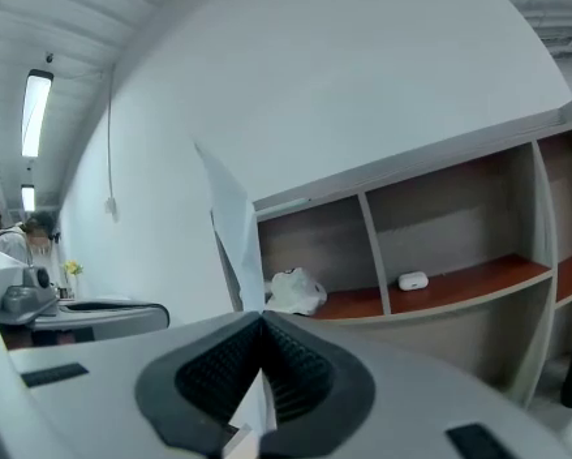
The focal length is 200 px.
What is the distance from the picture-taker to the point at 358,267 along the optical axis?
44.0 centimetres

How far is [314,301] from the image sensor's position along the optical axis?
0.388m

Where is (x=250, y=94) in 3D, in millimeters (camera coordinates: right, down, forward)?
(-99, -402, 505)

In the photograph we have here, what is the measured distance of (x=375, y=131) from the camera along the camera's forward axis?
391mm

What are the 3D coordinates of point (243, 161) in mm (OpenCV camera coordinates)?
(-123, -198, 538)

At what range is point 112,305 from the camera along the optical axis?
0.453ft

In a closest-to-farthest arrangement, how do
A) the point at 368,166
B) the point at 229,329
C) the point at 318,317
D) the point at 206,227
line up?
the point at 229,329
the point at 318,317
the point at 368,166
the point at 206,227

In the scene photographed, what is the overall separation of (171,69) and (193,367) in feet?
3.586

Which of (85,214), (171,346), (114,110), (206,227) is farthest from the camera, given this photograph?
(85,214)

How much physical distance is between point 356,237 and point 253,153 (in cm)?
35.2

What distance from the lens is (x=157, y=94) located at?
2.303 feet

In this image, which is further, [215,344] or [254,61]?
[254,61]

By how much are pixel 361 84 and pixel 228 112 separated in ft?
1.297

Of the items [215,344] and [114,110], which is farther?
[114,110]

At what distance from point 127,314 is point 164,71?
1.093 metres

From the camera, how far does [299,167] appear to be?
18.62 inches

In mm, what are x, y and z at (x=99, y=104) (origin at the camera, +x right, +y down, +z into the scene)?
(-1584, -1061, 1067)

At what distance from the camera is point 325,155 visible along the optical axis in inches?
17.47

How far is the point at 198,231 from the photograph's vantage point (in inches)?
25.40

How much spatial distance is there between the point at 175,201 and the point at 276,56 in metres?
0.617

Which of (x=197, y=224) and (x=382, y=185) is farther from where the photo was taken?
(x=197, y=224)

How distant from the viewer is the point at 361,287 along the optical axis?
440 mm

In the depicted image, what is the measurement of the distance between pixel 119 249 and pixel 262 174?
42.91 inches
